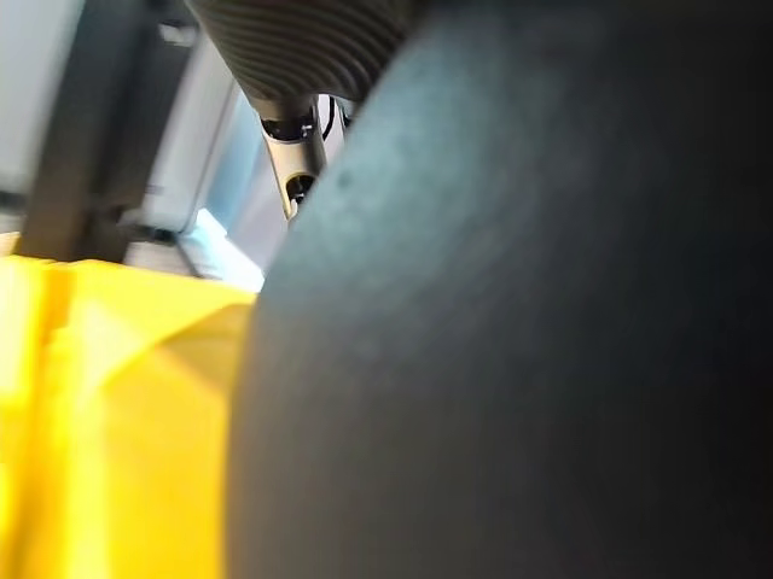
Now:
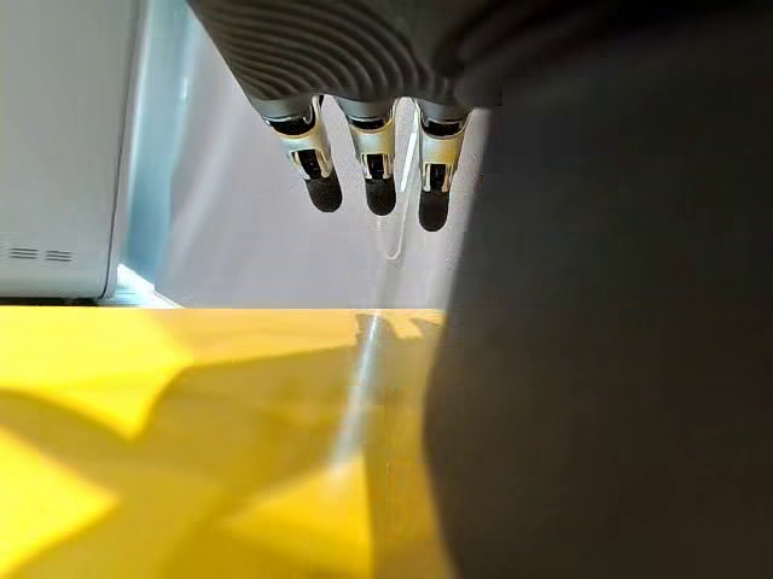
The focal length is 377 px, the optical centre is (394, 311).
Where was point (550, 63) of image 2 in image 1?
on the gripper
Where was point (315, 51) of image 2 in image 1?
on the gripper
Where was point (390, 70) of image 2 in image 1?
on the gripper
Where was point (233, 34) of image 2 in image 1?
on the gripper
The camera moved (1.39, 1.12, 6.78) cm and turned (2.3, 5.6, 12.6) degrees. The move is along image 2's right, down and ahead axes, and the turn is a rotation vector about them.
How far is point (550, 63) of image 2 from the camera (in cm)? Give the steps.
Match in image 1: it moves with the camera, so can't triangulate
Estimated depth ≈ 6.4 cm
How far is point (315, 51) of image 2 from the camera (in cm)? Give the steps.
Match in image 1: it moves with the camera, so can't triangulate
Estimated depth ≈ 6.6 cm
